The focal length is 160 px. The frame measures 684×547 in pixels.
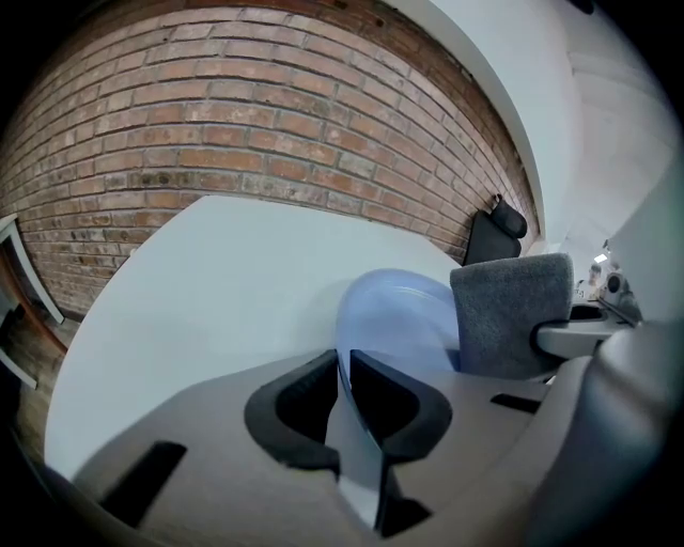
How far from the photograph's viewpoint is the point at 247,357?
0.112 m

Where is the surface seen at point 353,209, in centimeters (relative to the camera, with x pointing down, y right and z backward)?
(-20.7, 3.7, -51.6)

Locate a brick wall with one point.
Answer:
(214, 118)

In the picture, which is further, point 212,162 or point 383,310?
point 212,162

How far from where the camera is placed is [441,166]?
498 millimetres

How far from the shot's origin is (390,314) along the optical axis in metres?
0.174

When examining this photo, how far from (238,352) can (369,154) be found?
1.785 feet

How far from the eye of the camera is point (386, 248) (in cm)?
40.0

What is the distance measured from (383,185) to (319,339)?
1.700 ft

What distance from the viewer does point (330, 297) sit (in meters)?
0.201

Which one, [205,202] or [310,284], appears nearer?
[310,284]

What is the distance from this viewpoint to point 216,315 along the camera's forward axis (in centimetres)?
12.6

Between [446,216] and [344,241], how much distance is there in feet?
1.998

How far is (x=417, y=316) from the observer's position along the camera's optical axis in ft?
0.606

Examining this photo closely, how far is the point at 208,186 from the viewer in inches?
13.03

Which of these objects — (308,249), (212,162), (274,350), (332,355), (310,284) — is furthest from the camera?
(212,162)

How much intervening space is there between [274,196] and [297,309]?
1.254 ft

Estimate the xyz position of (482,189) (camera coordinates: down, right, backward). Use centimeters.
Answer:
(-43.0, 73.0, -62.7)
